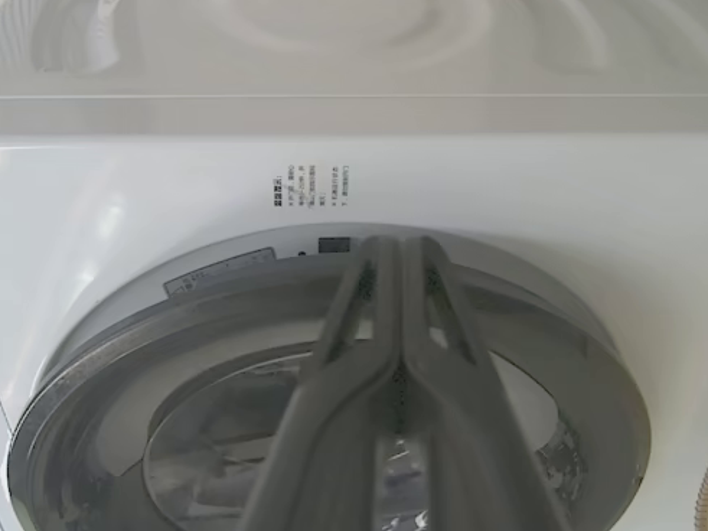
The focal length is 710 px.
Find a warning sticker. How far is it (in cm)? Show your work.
Pixel: (315, 182)
Edge pixels: (271, 185), (349, 185)
Apparent size = 349 - 271 = 78 px
True size: about 4.9 cm
Depth = focal length * true size / apparent size = 710 * 4.9 / 78 = 44.6 cm
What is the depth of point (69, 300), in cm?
48.3
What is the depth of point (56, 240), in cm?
45.5
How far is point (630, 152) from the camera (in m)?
0.45
